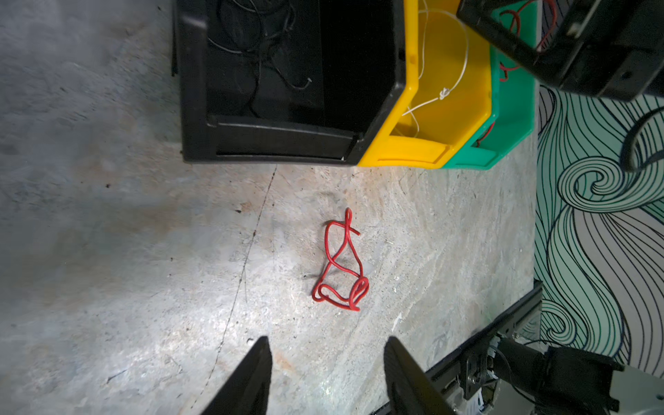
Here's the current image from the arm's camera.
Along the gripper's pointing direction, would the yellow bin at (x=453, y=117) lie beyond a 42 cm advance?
No.
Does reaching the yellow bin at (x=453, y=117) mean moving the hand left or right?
Relative to the end effector, the yellow bin at (x=453, y=117) falls on the right.
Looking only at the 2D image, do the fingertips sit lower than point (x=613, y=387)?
No.
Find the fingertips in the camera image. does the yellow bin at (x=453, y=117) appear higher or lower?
In the camera image, the yellow bin at (x=453, y=117) appears higher than the fingertips.
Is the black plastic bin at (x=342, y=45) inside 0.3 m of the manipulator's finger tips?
Yes.
